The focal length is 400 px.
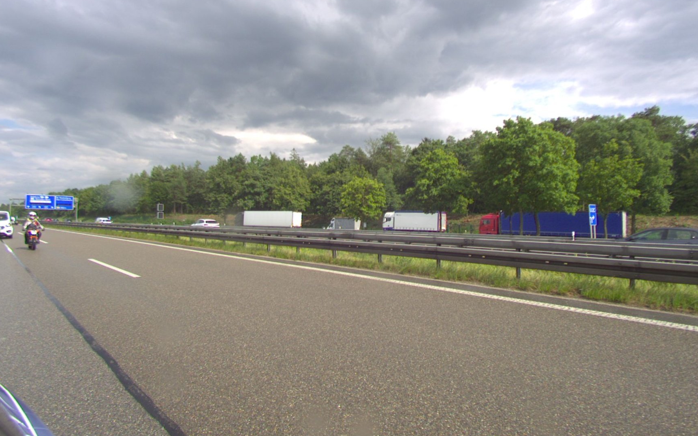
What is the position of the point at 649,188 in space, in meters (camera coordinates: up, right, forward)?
(3.48, 36.57, 49.77)

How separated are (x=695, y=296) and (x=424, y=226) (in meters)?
55.0

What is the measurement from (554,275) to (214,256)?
37.7 ft

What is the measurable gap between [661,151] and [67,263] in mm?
61605

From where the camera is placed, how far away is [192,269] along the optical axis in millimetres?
11381

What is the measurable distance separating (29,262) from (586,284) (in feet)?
54.8

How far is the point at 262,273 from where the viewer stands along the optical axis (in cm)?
1040

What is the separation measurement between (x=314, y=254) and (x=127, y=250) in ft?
30.4

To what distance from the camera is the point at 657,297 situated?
645 cm

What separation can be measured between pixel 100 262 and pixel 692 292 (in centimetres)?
1572

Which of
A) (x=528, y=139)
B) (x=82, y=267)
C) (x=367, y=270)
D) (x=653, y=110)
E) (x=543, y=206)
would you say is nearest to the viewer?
(x=367, y=270)

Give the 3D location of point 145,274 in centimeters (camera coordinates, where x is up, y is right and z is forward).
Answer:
(-142, -530, 1046)

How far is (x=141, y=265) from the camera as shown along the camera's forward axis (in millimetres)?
12724

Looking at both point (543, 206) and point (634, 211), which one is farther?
point (634, 211)

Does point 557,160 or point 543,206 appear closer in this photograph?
point 557,160

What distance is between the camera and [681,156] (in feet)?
222

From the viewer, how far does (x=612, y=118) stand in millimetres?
56864

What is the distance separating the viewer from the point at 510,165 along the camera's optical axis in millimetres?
34645

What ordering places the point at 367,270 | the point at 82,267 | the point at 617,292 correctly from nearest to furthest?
1. the point at 617,292
2. the point at 367,270
3. the point at 82,267

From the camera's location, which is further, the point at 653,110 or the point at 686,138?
the point at 653,110

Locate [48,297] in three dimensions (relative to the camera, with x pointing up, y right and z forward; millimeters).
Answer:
(-1457, -5671, 7537)

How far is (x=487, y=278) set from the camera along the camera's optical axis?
8611mm

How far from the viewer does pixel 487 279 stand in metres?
8.55
